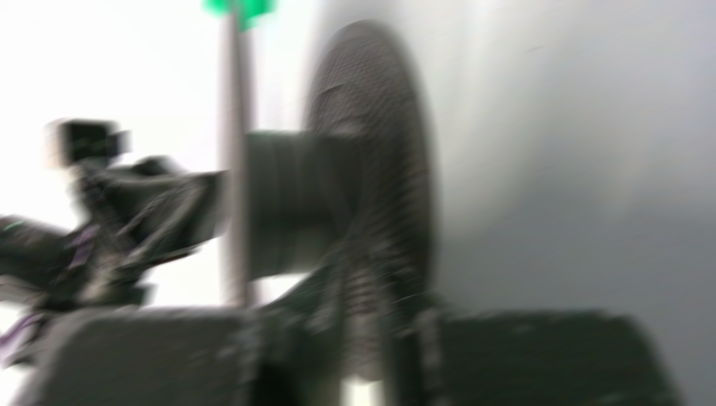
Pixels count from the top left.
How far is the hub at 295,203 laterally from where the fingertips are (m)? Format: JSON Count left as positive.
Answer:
{"left_m": 0.030}
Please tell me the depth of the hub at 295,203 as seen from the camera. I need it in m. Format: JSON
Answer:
{"answer_m": 0.169}
